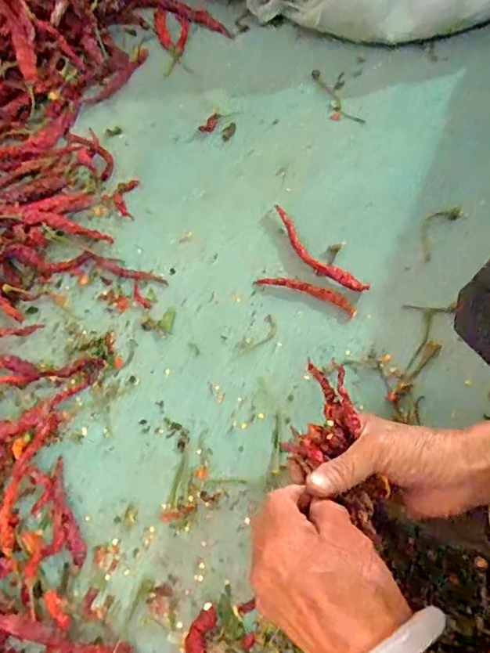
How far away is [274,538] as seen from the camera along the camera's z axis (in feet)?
0.829

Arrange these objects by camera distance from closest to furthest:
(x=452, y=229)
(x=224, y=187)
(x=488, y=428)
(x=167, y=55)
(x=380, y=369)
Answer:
(x=488, y=428)
(x=380, y=369)
(x=452, y=229)
(x=224, y=187)
(x=167, y=55)

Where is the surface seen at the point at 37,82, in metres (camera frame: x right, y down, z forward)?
(-0.230, -0.270, 0.568)

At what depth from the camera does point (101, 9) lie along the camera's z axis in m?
0.595

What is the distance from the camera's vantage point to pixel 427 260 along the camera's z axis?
1.586 ft

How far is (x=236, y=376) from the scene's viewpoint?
0.436 m

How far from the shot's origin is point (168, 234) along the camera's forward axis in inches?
20.04

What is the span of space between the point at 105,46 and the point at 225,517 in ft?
1.769

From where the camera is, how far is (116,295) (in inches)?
18.92

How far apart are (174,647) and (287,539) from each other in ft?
0.567

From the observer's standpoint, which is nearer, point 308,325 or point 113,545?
point 113,545

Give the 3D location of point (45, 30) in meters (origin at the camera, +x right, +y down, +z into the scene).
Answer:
(-0.221, -0.326, 0.567)

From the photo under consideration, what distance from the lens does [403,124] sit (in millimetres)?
542

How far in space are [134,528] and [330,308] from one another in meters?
0.242

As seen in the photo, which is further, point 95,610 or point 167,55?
point 167,55

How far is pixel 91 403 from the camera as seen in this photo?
0.436 metres

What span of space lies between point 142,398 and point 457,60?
1.631 feet

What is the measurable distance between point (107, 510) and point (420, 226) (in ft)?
1.200

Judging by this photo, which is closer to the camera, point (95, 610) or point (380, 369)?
point (95, 610)

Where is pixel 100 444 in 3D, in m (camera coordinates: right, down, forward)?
(-0.118, 0.096, 0.420)

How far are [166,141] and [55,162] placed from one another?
0.394 feet

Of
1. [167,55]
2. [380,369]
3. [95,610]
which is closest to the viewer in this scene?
[95,610]

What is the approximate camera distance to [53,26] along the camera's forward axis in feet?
1.871
